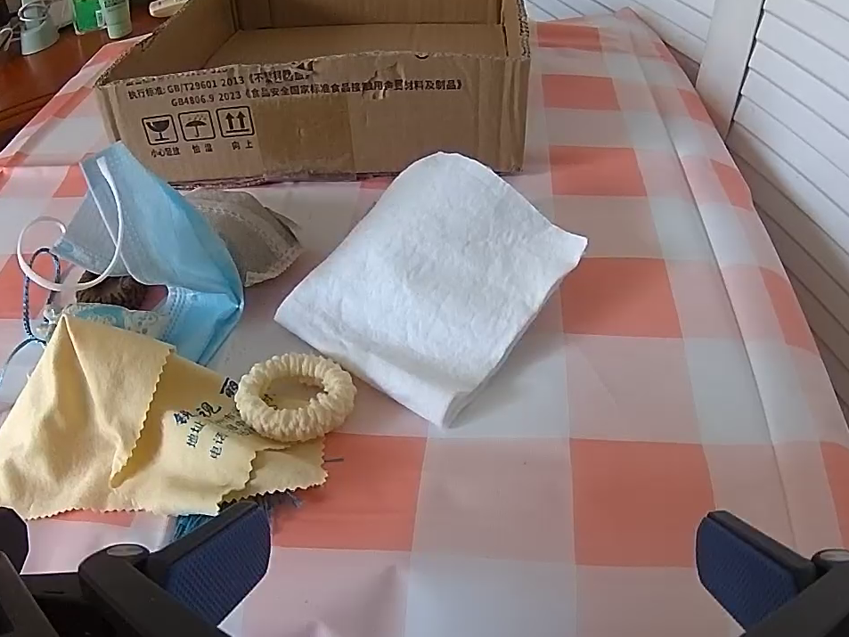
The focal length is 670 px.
Name the smaller of the two real objects: the white towel at (x=445, y=273) or the cream scrunchie. Answer: The cream scrunchie
With the yellow cloth at (x=114, y=425) as the reference, is the cardboard box at (x=337, y=67) to its left or right in the image? Answer: Right
In which horizontal direction must the cream scrunchie be translated to be centred in the frame? Answer: Right
